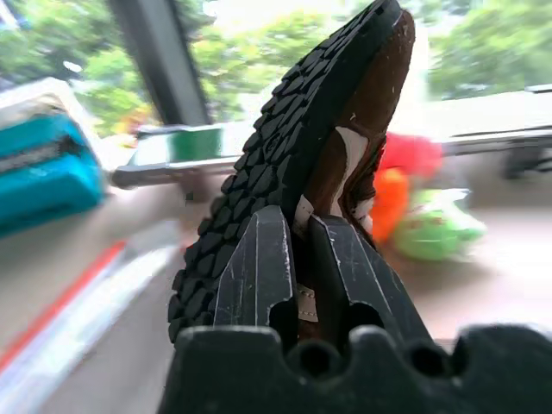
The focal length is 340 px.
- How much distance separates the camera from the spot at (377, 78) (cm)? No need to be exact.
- Approx. 13cm.
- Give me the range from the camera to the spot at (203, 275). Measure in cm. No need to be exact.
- Approx. 14cm.
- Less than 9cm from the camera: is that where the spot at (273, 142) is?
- Nope.
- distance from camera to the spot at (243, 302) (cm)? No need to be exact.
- Approx. 7cm.
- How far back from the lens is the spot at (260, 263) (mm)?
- Approx. 74mm.
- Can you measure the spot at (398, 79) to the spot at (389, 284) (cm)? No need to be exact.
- Approx. 10cm.
